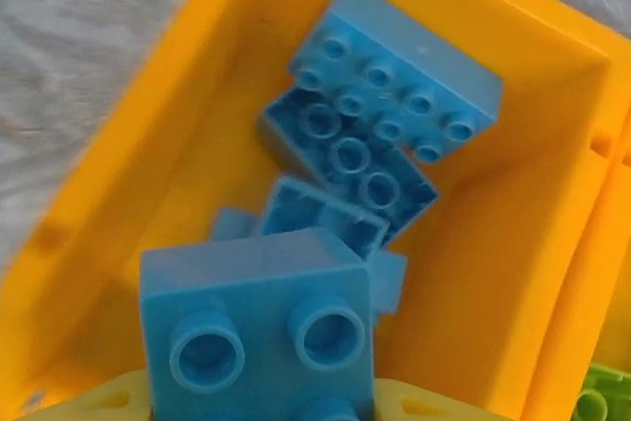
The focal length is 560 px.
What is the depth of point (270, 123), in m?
0.193
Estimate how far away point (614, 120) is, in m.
0.151
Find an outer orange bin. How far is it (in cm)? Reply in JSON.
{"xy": [570, 64], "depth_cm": 16.2}
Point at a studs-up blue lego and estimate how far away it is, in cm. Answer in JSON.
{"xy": [257, 334], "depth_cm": 7.7}
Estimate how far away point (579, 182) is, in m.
0.146
